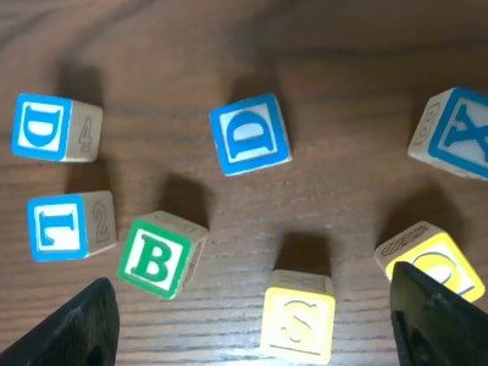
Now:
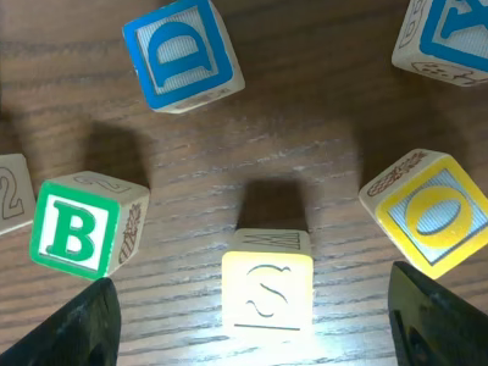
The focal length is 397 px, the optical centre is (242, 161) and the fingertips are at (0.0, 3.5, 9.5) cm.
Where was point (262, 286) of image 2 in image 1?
[294, 317]
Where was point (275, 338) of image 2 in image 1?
[300, 360]
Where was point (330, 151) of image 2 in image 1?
[354, 216]
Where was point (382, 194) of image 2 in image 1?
[392, 255]
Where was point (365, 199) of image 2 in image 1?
[379, 257]
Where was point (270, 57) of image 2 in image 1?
[313, 138]
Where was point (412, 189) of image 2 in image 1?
[416, 254]
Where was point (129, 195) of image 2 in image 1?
[197, 235]
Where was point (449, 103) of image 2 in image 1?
[450, 188]
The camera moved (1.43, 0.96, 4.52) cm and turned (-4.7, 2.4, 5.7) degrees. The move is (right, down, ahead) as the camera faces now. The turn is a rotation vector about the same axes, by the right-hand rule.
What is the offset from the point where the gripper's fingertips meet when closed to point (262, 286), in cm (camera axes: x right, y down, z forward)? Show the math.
Same point in image 1: (294, 317)
Lens distortion: small
Without the rotation = (294, 317) rotated by (4.7, -2.4, -5.7) degrees = (289, 275)
Shift in x = 289 - 262 = 27 px
Pixels from centre = 289 - 242 = 47 px
Depth = (focal length * move right - pixels from centre * move ahead) / shift = (397 * 1.43 - 47 * 4.52) / 27 = (567.71 - 212.44) / 27 = 355.27 / 27 = 13.2 cm
Right of the camera = (x - centre x) * depth / focal length = (262 - 242) * 13.2 / 397 = 0.7 cm
Down from the camera = (y - centre y) * depth / focal length = (286 - 161) * 13.2 / 397 = 4.2 cm
Offset = (right, down, depth) - fingertips = (0.7, 4.2, 13.2) - (0.0, 3.5, 9.5) = (0.7, 0.7, 3.7) cm
Is that point where the fingertips would close? no
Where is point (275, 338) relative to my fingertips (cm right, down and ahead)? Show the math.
Same point in image 1: (300, 360)
Lens distortion: small
Without the rotation = (300, 360) rotated by (4.7, -2.4, -5.7) degrees = (298, 314)
Shift in y = 314 - 338 = -24 px
Pixels from centre = 314 - 161 = 153 px
Depth = (focal length * move down - pixels from centre * move ahead) / shift = (397 * 0.96 - 153 * 4.52) / (-24) = (381.12 - 691.56) / (-24) = -310.44 / (-24) = 12.9 cm
Right of the camera = (x - centre x) * depth / focal length = (275 - 242) * 12.9 / 397 = 1.1 cm
Down from the camera = (y - centre y) * depth / focal length = (338 - 161) * 12.9 / 397 = 5.8 cm
Offset = (right, down, depth) - fingertips = (1.1, 5.8, 12.9) - (0.0, 3.5, 9.5) = (1.1, 2.3, 3.4) cm
Is that point where the fingertips would close? no
